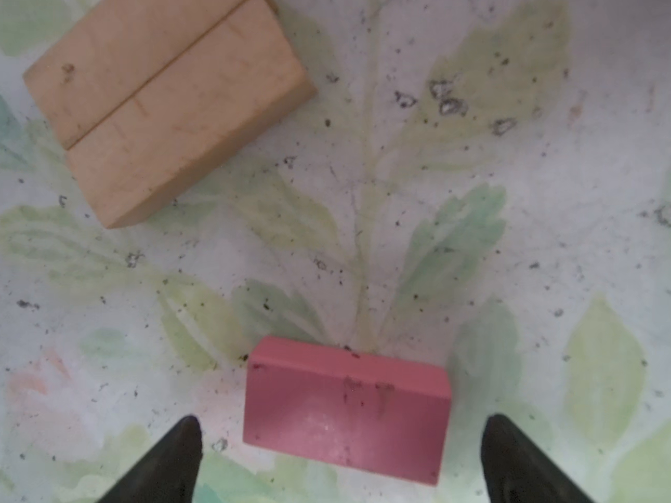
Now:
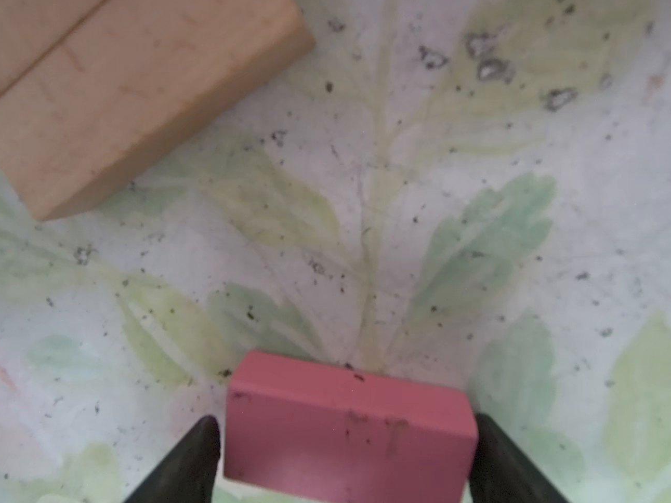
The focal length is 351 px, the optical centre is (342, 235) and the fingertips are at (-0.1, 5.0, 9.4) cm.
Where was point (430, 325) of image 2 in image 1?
[413, 311]
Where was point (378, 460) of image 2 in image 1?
[371, 420]
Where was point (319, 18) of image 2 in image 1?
[320, 73]
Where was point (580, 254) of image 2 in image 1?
[530, 247]
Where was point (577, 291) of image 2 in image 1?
[531, 278]
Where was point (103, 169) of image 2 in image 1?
[158, 187]
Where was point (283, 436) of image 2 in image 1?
[292, 403]
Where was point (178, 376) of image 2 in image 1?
[205, 361]
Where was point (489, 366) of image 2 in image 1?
[464, 345]
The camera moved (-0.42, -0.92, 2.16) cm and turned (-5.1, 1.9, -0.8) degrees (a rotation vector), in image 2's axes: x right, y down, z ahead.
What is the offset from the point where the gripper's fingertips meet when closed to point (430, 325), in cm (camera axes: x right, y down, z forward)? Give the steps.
Same point in image 1: (413, 311)
Lens distortion: small
Without the rotation = (413, 311) rotated by (5.1, -1.9, 0.8) degrees = (399, 279)
Shift in y = 279 - 325 = -46 px
Pixels from centre = 279 - 235 = 44 px
Depth = (focal length · move down - pixels from centre · move ahead) / shift = (351 · (-0.92) - 44 · 2.16) / (-46) = (-322.92 - 95.04) / (-46) = -417.96 / (-46) = 9.1 cm
Right of the camera = (x - centre x) · depth / focal length = (430 - 342) · 9.1 / 351 = 2.3 cm
Down from the camera = (y - centre y) · depth / focal length = (325 - 235) · 9.1 / 351 = 2.3 cm
Offset = (right, down, depth) - fingertips = (2.3, 2.3, 9.1) - (-0.1, 5.0, 9.4) = (2.4, -2.7, -0.3) cm
If I closed now, would that point be between the fingertips? no
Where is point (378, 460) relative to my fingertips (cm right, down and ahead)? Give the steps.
Same point in image 1: (371, 420)
Lens distortion: small
Without the rotation = (371, 420) rotated by (5.1, -1.9, 0.8) degrees = (356, 382)
Shift in y = 382 - 460 = -78 px
Pixels from centre = 382 - 235 = 147 px
Depth = (focal length · move down - pixels from centre · move ahead) / shift = (351 · (-0.92) - 147 · 2.16) / (-78) = (-322.92 - 317.52) / (-78) = -640.44 / (-78) = 8.2 cm
Right of the camera ≈ 0.9 cm
Down from the camera ≈ 4.9 cm
Offset = (right, down, depth) - fingertips = (0.9, 4.9, 8.2) - (-0.1, 5.0, 9.4) = (1.0, -0.1, -1.2) cm
If I closed now, would that point be between the fingertips? yes
